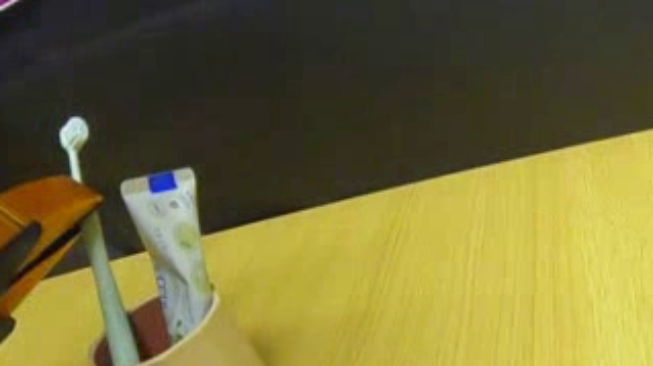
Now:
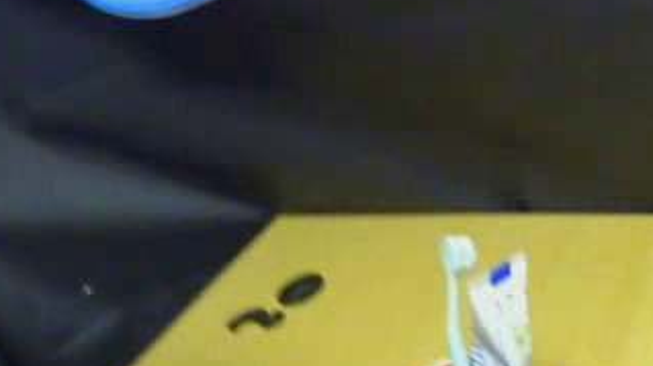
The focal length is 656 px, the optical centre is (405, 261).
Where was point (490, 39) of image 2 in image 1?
[22, 101]
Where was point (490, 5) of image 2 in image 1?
[12, 74]
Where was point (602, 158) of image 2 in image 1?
hidden
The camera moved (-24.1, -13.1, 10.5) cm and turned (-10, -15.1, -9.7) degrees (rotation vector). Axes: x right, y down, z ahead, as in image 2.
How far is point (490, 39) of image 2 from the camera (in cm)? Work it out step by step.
In image 1: (22, 101)
Lens distortion: too large to triangulate
Depth ≈ 46.1 cm
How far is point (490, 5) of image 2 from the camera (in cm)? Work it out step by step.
In image 1: (12, 74)
Lens distortion: too large to triangulate
Depth ≈ 43.1 cm
